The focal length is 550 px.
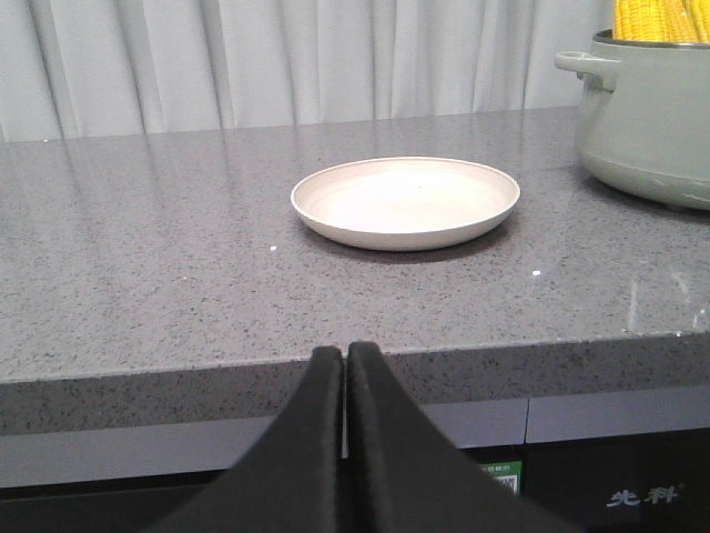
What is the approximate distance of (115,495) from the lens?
0.352 metres

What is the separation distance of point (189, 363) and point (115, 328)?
0.071 metres

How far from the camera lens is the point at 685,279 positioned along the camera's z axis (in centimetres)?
36.7

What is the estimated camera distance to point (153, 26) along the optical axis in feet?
2.701

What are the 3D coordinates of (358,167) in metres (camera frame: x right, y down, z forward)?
(0.018, -0.079, 0.560)

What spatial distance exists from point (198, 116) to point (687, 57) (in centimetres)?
68.8

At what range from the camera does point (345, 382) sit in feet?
0.344

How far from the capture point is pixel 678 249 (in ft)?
1.333

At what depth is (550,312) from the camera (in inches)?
13.36

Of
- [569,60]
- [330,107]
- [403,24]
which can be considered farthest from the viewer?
[330,107]

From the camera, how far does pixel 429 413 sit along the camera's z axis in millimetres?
334

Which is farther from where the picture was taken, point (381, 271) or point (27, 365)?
point (381, 271)

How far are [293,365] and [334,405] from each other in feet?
0.749

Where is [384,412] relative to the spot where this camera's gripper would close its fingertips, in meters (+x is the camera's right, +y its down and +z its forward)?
(0.007, -0.003, -0.033)

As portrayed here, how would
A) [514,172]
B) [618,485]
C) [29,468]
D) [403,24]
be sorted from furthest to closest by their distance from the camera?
[403,24] → [514,172] → [618,485] → [29,468]

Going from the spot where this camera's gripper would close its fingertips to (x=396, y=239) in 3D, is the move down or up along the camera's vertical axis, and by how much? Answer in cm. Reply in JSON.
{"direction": "up", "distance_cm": 3.3}

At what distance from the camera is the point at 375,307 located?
357mm

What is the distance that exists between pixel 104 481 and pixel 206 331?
115 mm

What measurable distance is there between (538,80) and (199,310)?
72.2 centimetres

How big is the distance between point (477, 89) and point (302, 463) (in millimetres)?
884

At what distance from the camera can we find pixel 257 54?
2.785ft

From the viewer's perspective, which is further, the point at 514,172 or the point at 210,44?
the point at 210,44

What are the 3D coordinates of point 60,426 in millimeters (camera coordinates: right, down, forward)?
(-164, 107, 324)

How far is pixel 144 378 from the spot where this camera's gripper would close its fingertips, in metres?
0.226

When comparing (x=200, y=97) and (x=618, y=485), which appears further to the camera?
(x=200, y=97)

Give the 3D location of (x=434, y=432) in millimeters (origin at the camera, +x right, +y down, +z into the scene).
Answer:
(14, 28, 82)

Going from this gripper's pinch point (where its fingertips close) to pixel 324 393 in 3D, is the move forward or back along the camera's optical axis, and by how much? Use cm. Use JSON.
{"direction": "back", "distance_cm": 2.7}
